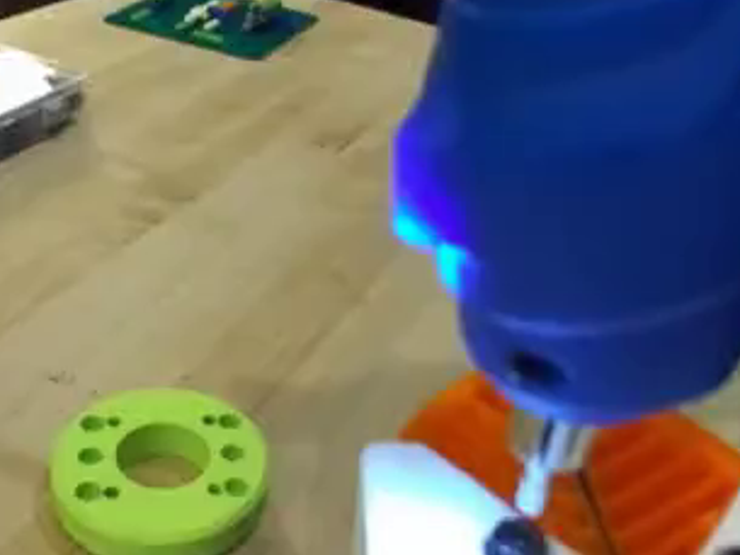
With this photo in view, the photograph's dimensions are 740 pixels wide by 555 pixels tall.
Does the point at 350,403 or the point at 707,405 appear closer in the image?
the point at 350,403

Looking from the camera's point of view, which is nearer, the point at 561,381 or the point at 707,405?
the point at 561,381

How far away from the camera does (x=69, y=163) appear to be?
1.936ft

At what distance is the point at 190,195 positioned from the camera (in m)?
0.578

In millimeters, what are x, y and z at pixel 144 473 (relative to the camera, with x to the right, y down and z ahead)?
(-95, 83, 363)

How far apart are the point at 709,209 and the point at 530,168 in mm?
20

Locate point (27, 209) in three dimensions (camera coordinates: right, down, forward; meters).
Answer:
(-0.208, -0.041, 0.531)

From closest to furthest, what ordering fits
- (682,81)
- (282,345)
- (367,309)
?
(682,81) → (282,345) → (367,309)

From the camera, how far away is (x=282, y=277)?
20.25 inches

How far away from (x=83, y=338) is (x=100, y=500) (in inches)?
5.08

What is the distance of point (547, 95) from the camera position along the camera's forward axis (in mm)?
97

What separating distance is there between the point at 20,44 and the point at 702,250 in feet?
2.482

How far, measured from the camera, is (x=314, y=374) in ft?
1.454

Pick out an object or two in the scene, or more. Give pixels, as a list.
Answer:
- small dark screw [515,546]

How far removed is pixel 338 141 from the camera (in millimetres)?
685

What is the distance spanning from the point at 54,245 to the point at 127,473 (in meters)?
0.191

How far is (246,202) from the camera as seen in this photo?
1.916ft

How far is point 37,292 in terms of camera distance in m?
0.464
